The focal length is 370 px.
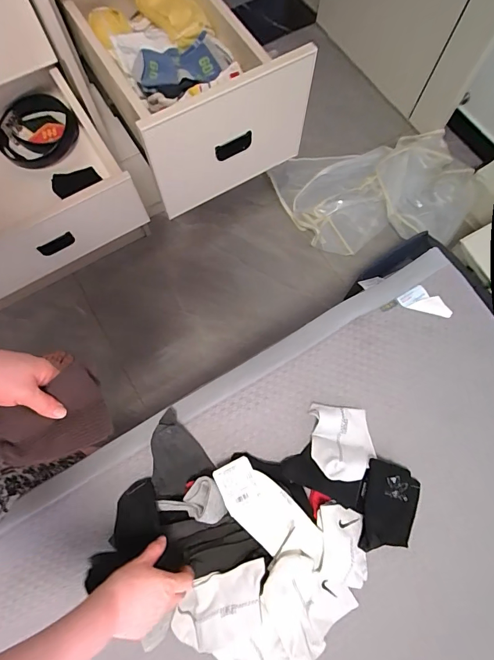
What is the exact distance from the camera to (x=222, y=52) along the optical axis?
66.0cm

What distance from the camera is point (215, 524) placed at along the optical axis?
57.7cm

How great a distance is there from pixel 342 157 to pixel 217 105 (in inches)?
37.06

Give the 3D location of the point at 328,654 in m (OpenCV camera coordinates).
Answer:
(0.131, 0.520, 0.588)

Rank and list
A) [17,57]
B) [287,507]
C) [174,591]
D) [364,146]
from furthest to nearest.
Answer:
1. [364,146]
2. [17,57]
3. [287,507]
4. [174,591]

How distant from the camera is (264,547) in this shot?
562 millimetres

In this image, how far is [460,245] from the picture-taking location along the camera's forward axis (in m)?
1.044

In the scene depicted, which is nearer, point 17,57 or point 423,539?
point 423,539

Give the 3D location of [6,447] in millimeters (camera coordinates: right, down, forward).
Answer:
(-274, 134, 417)

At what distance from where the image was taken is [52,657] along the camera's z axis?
34.1cm

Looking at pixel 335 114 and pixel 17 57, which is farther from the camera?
pixel 335 114

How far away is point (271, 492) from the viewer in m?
0.597

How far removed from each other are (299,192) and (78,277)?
83.8cm

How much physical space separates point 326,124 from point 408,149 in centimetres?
30.6

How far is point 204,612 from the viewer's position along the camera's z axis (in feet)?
1.849

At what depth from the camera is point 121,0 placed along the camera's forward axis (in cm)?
76.0

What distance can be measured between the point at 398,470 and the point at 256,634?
338mm

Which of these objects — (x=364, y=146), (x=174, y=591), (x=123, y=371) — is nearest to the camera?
(x=174, y=591)

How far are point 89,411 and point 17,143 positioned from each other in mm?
841

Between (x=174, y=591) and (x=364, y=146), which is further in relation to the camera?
(x=364, y=146)

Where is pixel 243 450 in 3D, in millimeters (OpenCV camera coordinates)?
(-7, 214, 649)

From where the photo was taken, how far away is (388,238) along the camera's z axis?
4.226 ft

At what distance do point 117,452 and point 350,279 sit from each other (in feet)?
3.074
